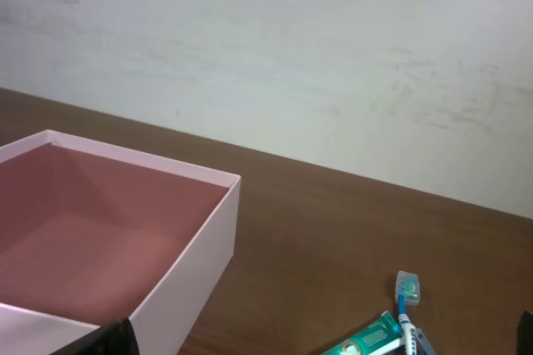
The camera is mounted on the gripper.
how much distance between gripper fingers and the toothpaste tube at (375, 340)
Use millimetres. approx 231 mm
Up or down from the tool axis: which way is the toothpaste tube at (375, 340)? down
